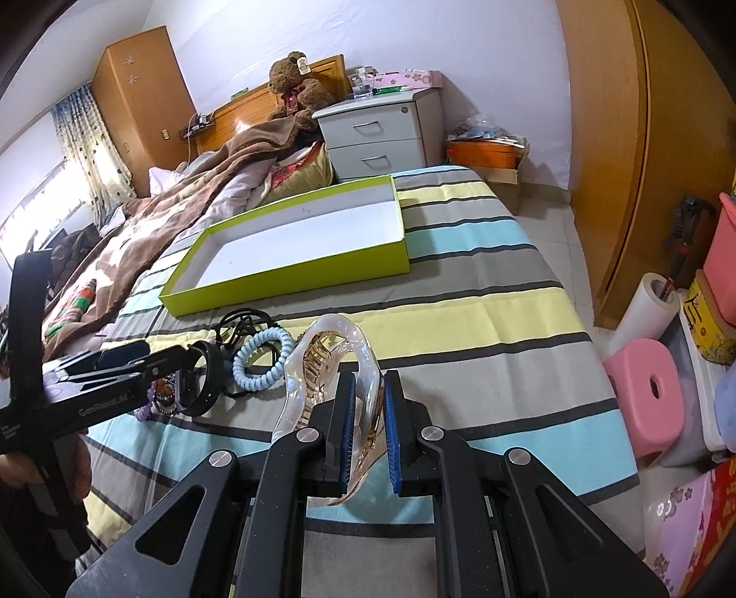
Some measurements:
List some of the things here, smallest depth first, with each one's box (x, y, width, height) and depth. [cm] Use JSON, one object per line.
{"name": "light blue coil bracelet", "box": [232, 327, 63, 65], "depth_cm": 18.2}
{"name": "green and white box", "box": [160, 176, 249, 140], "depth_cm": 30.2}
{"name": "gray drawer cabinet", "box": [314, 88, 130, 93], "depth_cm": 86.5}
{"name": "brown teddy bear", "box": [269, 52, 65, 79], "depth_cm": 92.5}
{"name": "brown blanket", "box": [44, 116, 255, 244], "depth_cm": 102.5}

